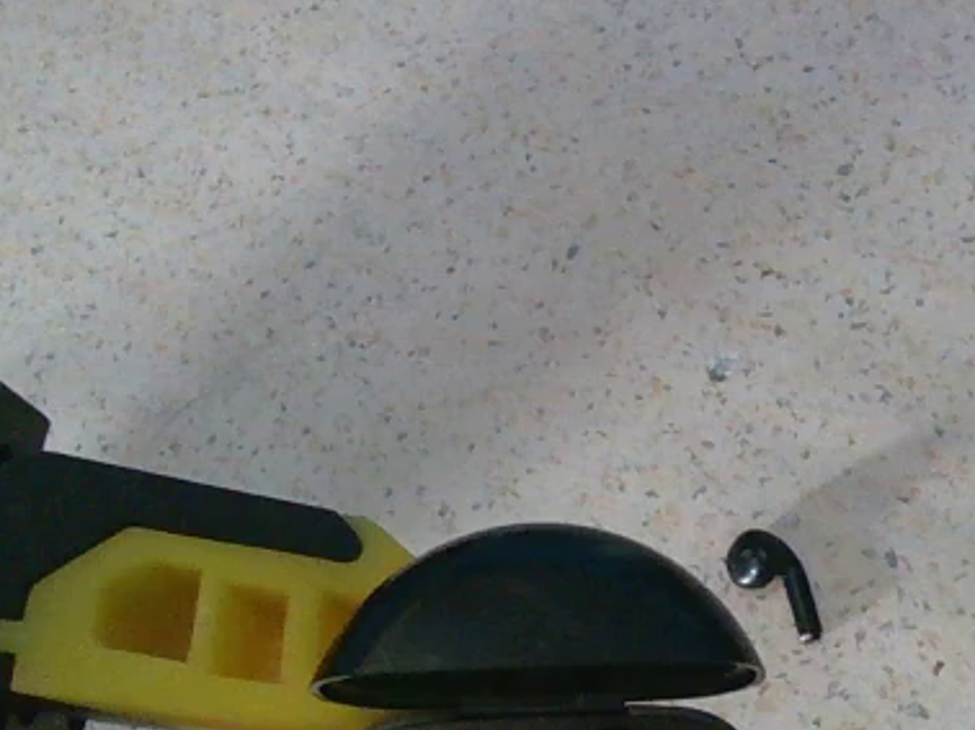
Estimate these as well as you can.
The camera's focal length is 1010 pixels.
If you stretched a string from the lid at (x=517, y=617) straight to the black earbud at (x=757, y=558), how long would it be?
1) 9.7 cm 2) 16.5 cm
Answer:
2
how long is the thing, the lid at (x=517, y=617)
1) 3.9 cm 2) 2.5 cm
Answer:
1
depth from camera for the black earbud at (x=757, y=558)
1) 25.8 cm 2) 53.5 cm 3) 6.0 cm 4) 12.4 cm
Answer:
1
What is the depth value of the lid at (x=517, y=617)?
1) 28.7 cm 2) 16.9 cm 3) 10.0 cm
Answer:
3
